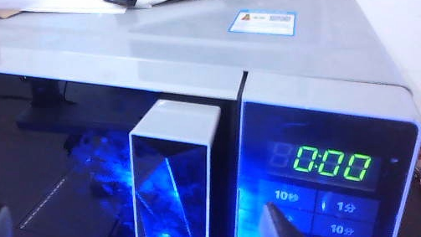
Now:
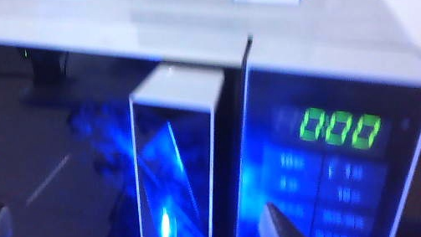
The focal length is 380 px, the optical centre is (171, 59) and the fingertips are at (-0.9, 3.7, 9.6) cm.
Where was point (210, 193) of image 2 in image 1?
[206, 226]
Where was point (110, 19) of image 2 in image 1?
[110, 49]
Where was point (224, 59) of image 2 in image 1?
[220, 92]
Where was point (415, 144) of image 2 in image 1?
[405, 178]
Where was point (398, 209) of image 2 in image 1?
out of view
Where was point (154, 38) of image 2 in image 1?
[153, 70]
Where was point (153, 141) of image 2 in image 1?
[151, 174]
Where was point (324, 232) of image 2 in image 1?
out of view
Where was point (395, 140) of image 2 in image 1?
[386, 174]
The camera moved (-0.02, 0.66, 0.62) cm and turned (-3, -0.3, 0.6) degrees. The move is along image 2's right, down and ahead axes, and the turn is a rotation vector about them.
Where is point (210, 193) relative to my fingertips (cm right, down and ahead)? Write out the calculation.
Same point in image 1: (206, 226)
Lens distortion: small
Corrected for the turn = (206, 226) rotated by (3, 0.3, -0.6) degrees = (209, 202)
Disparity in y = 202 − 193 = 9 px, too small to triangulate
Estimated depth ≈ 16.9 cm
Right of the camera = (x − centre x) × depth ÷ focal length = (210 − 171) × 16.9 ÷ 380 = 1.7 cm
Down from the camera = (y − centre y) × depth ÷ focal length = (193 − 59) × 16.9 ÷ 380 = 6.0 cm
Offset = (right, down, depth) − fingertips = (1.7, 6.0, 16.9) − (-0.9, 3.7, 9.6) = (2.6, 2.3, 7.3) cm
Between the fingers? no
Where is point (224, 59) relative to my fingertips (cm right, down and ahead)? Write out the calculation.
Same point in image 1: (220, 92)
Lens distortion: small
Corrected for the turn = (220, 92) rotated by (3, 0.3, -0.6) degrees = (222, 72)
Disparity in y = 72 − 59 = 13 px
Pixels from centre = 72 − 59 = 13 px
Depth = (focal length × move down − pixels from centre × move ahead) ÷ disparity = (380 × 0.66 − 13 × 0.62) ÷ 13 = (250.8 − 8.06) ÷ 13 = 242.74 ÷ 13 = 18.7 cm
Right of the camera = (x − centre x) × depth ÷ focal length = (224 − 171) × 18.7 ÷ 380 = 2.6 cm
Down from the camera = (y − centre y) × depth ÷ focal length = (59 − 59) × 18.7 ÷ 380 = 0.0 cm
Offset = (right, down, depth) − fingertips = (2.6, 0.0, 18.7) − (-0.9, 3.7, 9.6) = (3.5, -3.7, 9.1) cm
Between the fingers? no
